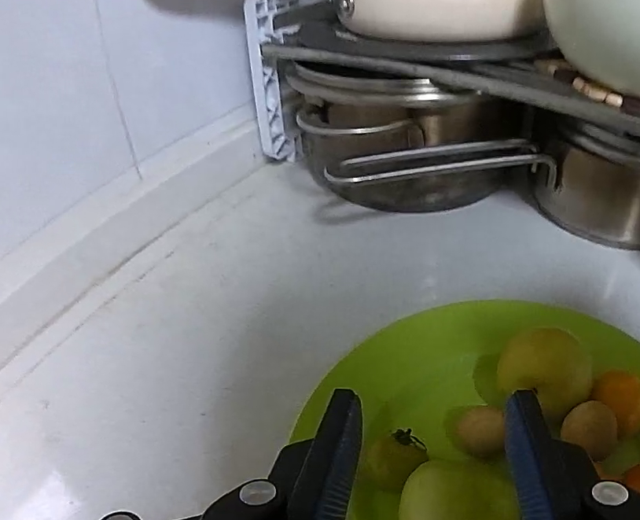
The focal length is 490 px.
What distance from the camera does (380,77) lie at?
31.6 centimetres

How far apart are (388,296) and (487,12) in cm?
20.4

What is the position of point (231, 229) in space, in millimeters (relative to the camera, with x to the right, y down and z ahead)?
(-74, -25, 398)

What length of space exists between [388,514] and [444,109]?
25.4 centimetres

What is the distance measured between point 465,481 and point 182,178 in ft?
1.087

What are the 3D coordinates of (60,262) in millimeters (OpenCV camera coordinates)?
(-202, 0, 334)

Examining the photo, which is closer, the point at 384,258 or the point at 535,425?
the point at 535,425

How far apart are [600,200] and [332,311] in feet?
0.672

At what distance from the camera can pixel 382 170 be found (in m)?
0.309

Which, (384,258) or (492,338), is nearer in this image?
(492,338)

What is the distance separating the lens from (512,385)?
8.16 inches

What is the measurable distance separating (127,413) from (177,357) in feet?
0.163

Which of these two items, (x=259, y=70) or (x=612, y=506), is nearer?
(x=612, y=506)

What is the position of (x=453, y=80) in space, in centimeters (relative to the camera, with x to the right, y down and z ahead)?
(8.0, -11.5, 28.4)

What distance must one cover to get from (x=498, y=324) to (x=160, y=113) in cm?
30.8

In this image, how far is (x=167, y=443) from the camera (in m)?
0.251

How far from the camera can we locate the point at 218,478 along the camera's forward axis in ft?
0.761

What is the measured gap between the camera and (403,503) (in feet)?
0.560

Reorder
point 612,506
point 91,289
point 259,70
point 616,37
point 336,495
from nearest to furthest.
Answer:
1. point 612,506
2. point 336,495
3. point 616,37
4. point 91,289
5. point 259,70

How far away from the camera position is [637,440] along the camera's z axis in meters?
0.196

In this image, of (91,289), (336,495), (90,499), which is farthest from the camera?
(91,289)

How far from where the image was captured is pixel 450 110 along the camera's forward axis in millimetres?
315

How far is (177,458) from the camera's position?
244 mm
